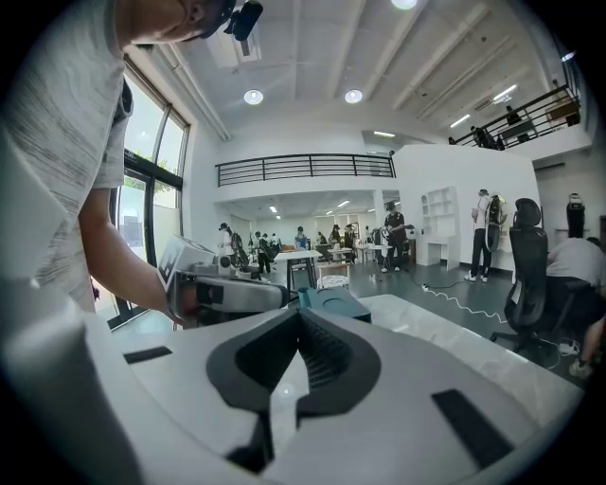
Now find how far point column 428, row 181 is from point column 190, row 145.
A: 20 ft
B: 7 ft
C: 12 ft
A: 20 ft
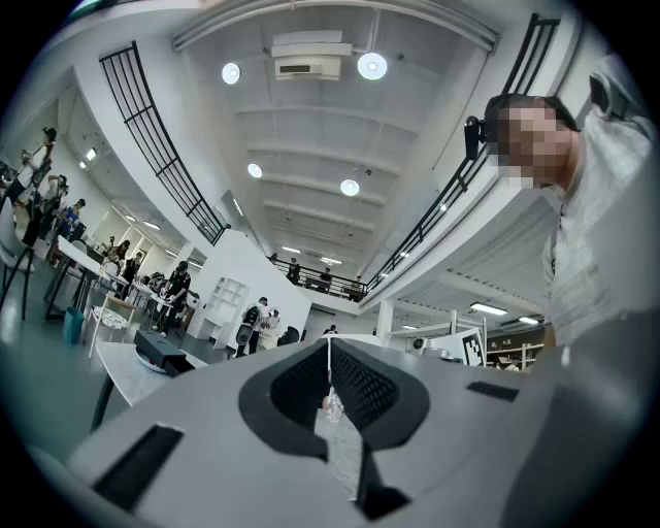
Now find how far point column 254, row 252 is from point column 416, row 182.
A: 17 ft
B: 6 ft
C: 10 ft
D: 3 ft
A: 17 ft
